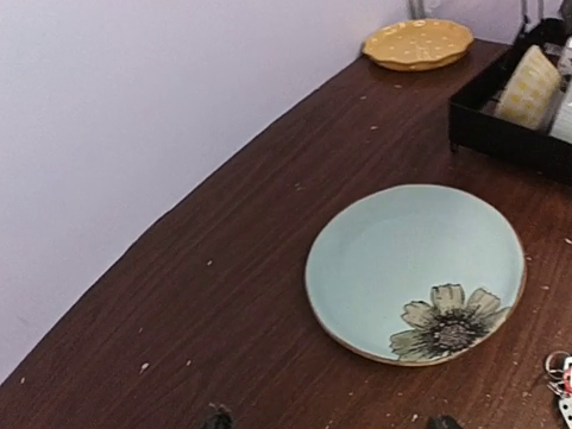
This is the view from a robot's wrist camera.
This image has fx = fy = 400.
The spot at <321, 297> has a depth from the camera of 35 centimeters.
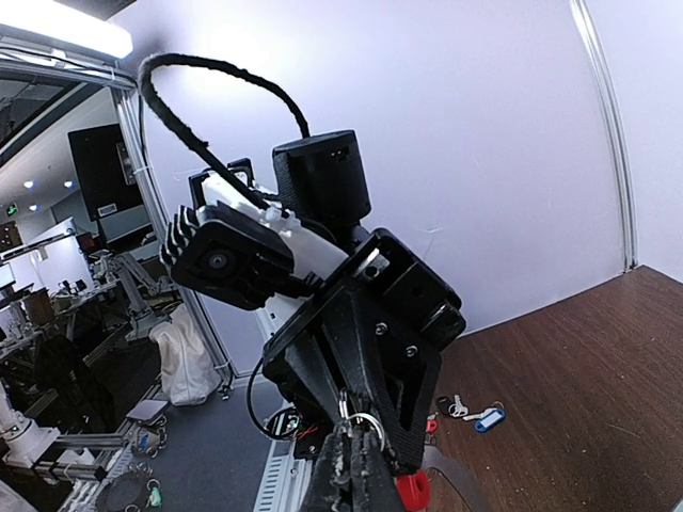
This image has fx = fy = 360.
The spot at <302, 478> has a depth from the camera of 46 centimeters.
